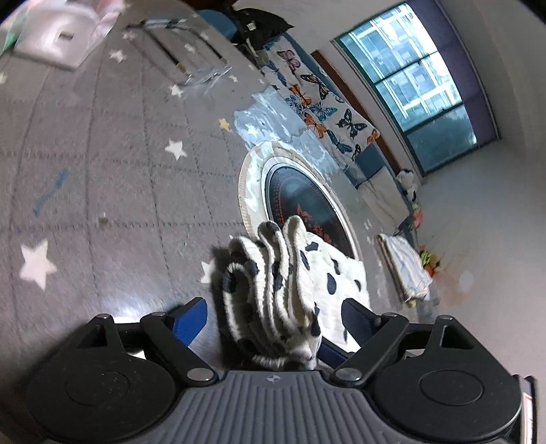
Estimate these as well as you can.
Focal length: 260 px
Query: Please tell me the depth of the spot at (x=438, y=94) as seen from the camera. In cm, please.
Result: The spot at (x=438, y=94) sits about 220.5 centimeters away.
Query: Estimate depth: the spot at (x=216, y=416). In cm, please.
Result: Depth: 4.8 centimeters.
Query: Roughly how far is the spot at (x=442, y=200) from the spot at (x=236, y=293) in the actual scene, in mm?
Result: ~3168 millimeters
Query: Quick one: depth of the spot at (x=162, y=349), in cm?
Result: Somewhere near 7.1 centimeters.
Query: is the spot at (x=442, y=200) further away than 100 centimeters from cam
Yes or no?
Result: Yes.
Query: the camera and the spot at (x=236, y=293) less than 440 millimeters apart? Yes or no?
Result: Yes.
